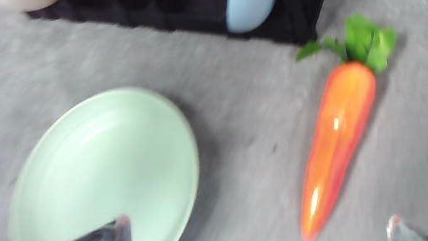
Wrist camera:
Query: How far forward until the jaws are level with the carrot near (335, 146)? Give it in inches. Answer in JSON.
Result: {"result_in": 6.2}
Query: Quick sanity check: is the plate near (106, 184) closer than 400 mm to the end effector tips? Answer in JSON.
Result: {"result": true}
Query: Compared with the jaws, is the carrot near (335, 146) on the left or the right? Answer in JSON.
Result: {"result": "right"}
